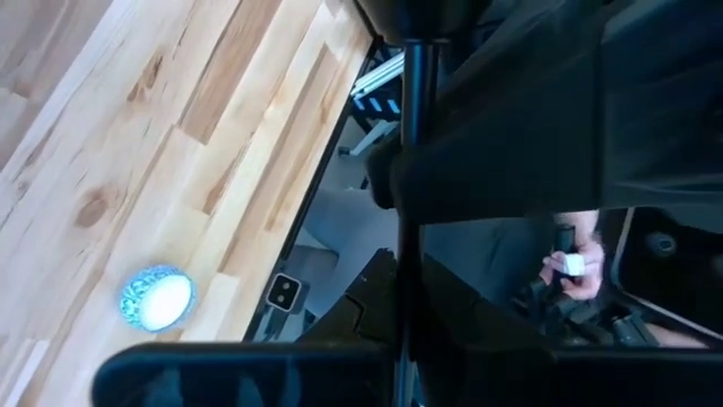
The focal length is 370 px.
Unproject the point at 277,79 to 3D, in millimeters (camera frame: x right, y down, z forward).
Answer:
(-108, -158, 455)

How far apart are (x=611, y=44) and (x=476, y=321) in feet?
0.17

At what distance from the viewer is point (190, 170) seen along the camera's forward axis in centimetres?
38.0

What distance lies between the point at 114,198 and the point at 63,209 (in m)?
0.04

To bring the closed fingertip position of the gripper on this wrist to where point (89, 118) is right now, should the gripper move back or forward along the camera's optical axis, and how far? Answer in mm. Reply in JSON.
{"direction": "forward", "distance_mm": 182}

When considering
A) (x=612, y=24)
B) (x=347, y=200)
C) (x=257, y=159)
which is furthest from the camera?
(x=347, y=200)

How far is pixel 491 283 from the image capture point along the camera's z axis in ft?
2.09

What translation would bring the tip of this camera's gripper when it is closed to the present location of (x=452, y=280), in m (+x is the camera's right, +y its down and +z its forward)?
(0.010, -0.002, -0.028)

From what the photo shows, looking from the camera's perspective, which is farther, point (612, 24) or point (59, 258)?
point (59, 258)

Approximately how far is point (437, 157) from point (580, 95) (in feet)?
0.09

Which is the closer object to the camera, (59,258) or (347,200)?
(59,258)

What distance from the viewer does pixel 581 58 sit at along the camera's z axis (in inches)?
2.42

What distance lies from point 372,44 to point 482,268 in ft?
1.42

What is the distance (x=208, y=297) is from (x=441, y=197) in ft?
1.41

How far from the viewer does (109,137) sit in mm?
306

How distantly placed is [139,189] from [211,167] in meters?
0.08

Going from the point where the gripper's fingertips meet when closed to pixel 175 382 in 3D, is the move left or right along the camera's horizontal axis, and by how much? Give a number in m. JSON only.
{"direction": "left", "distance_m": 0.029}

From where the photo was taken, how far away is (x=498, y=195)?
0.07 meters

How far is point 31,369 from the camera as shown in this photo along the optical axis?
0.965 ft

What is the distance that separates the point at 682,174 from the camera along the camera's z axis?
0.229ft

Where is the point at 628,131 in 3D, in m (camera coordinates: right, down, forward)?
(0.048, -0.014, 0.066)

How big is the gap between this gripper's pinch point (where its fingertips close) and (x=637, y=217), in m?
0.09

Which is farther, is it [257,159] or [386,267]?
[257,159]

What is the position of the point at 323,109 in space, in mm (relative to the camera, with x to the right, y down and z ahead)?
(-60, -146, 546)

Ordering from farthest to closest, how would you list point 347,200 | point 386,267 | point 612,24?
point 347,200 > point 386,267 > point 612,24

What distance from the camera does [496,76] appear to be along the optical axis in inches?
2.81

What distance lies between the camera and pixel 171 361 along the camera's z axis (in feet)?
0.12
